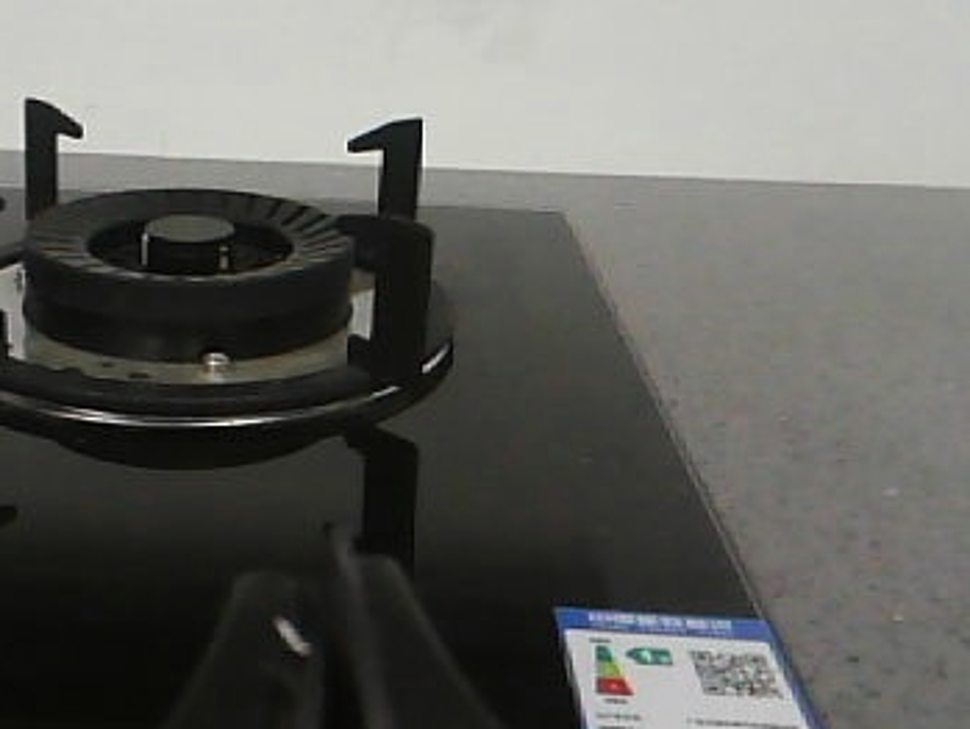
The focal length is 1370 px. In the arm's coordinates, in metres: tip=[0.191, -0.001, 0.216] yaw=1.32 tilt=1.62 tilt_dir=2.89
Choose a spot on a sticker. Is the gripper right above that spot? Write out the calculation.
Sticker: at (701, 710)
Spot straight below the gripper: below the picture
Gap right in the picture ≈ 0.074 m
Gap up in the picture ≈ 0.129 m
Picture right, in the arm's axes = (cos(yaw), sin(yaw)) = (cos(1.32), sin(1.32)) = (0.248, 0.969)
Picture up, in the arm's axes = (-sin(yaw), cos(yaw)) = (-0.969, 0.248)
Move = gap right × picture right + gap up × picture up = 0.074 × (0.248, 0.969) + 0.129 × (-0.969, 0.248) = (-0.107, 0.104) m
New position = tip + move = (0.191, -0.001) + (-0.107, 0.104) = (0.084, 0.103) m
Distance to move = √((-0.107)² + 0.104²) = 0.149 m
Lined up (within 0.02 m)? 0.149 ≥ 0.02, so no
